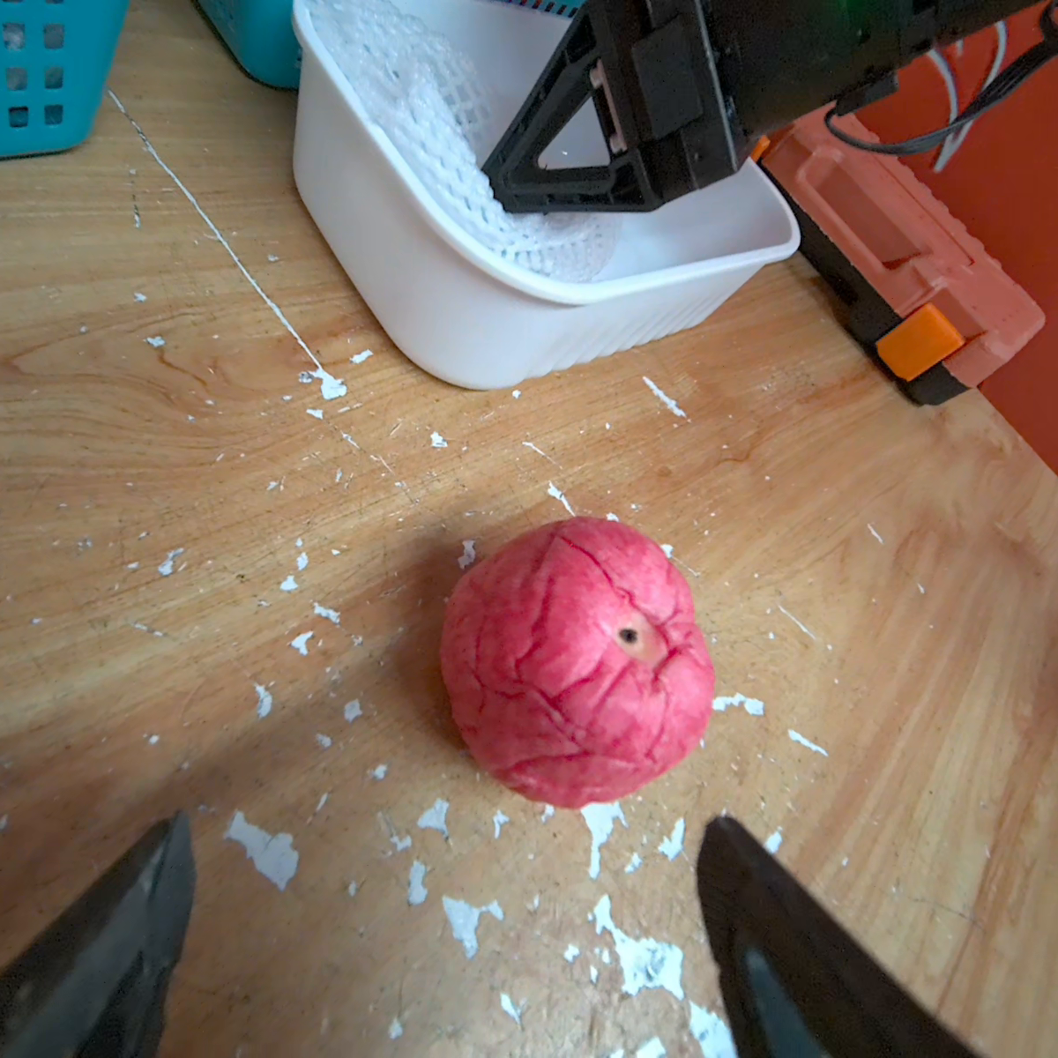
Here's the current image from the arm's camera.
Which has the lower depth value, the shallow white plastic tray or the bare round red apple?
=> The bare round red apple.
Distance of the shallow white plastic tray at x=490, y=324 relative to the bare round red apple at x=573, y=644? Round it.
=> 4 inches.
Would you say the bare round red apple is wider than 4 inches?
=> No.
